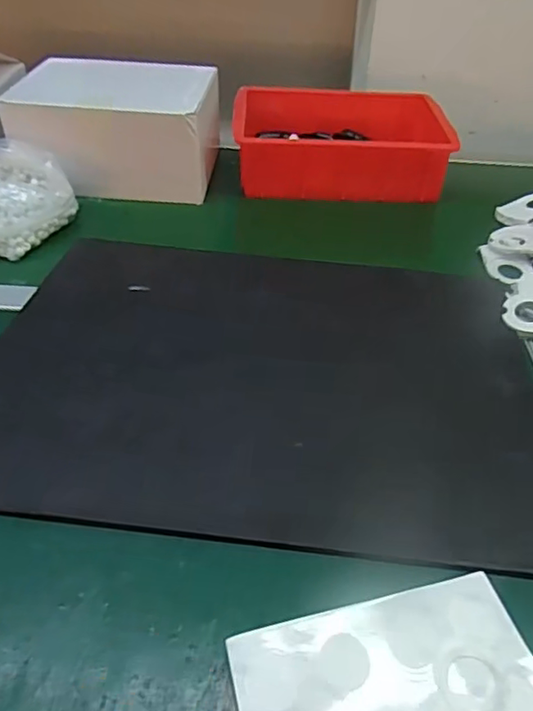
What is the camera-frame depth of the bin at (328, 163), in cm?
80.4
